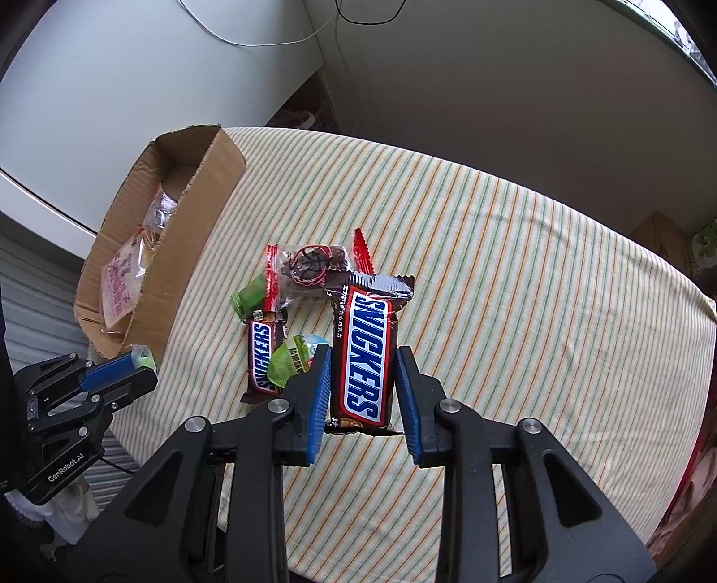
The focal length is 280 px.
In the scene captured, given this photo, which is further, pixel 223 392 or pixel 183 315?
pixel 183 315

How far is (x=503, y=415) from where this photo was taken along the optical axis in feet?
0.459

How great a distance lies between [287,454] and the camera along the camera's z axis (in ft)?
0.202

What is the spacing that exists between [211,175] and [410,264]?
0.641ft

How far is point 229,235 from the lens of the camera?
0.231 m

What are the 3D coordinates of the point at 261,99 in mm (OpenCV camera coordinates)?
(-202, -364, 428)

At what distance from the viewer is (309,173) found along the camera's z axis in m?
0.239

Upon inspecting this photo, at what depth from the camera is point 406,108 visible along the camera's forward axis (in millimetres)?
543

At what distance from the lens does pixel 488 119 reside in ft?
1.562

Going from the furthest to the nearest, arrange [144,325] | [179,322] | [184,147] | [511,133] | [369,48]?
[511,133]
[369,48]
[184,147]
[179,322]
[144,325]

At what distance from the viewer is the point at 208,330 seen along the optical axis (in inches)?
7.82

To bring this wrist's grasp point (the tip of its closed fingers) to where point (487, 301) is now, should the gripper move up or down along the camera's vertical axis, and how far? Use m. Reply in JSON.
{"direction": "up", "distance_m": 0.025}

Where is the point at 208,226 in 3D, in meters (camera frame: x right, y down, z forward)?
(-0.150, -0.055, 0.232)

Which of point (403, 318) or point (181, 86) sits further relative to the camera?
point (181, 86)

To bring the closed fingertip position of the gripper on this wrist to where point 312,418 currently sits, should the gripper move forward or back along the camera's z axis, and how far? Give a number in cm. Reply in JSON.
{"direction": "back", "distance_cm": 5.6}

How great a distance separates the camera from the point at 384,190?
216 mm

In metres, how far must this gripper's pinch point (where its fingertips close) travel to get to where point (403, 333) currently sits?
0.049

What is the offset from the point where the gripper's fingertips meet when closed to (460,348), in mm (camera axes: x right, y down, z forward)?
(61, 4, 32)

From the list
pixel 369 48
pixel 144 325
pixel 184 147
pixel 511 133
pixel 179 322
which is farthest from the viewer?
pixel 511 133

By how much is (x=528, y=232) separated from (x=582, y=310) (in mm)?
73

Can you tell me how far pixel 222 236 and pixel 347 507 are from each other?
24.6 centimetres

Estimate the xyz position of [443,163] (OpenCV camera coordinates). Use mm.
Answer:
(71, -105, 216)

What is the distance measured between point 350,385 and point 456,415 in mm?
41

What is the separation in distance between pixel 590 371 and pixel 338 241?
212mm

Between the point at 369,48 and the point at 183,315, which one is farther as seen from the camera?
the point at 369,48

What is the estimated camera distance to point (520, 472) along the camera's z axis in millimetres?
52

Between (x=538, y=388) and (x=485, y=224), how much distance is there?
0.402 feet
